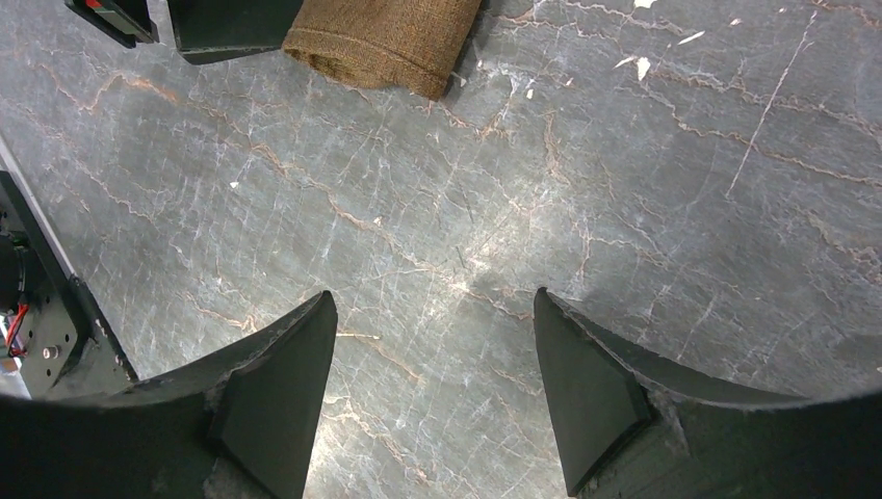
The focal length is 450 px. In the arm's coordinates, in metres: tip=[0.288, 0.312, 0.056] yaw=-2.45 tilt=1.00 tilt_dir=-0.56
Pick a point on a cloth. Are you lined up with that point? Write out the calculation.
Cloth: at (378, 44)
Going straight down, the gripper lands at: (484, 293)
Offset right in the picture: about -0.038 m
Offset up in the picture: about 0.105 m
Picture right, in the arm's axes = (cos(yaw), sin(yaw)) = (cos(-2.45), sin(-2.45)) = (-0.770, -0.638)
Picture up, in the arm's axes = (-sin(yaw), cos(yaw)) = (0.638, -0.770)
Move = offset right * picture right + offset up * picture up = -0.038 * (-0.770, -0.638) + 0.105 * (0.638, -0.770) = (0.096, -0.057) m
Target = tip + move = (0.288, 0.312) + (0.096, -0.057) = (0.384, 0.255) m
Length of the move = sqrt(0.096^2 + (-0.057)^2) = 0.112 m
Lined up (within 0.02 m)? 0.112 >= 0.02, so no
